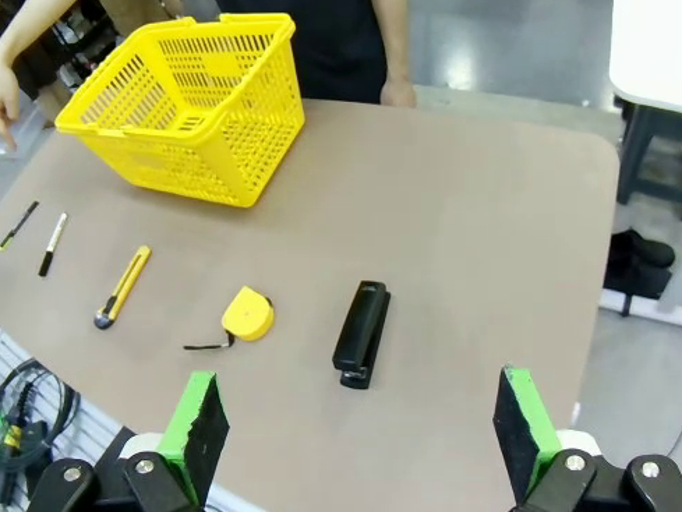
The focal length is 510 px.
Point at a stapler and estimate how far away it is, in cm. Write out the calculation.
Location: (361, 334)
Opposite edges: (347, 385), (373, 281)
Apparent size = √((373 − 347)² + (385 − 281)²) = 107 px
Real size ≈ 11.9 cm
Depth = focal length × real size ÷ apparent size = 510 × 11.9 ÷ 107 = 56.7 cm
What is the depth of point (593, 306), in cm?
51.9
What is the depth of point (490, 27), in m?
2.38
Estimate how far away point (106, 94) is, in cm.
78.2
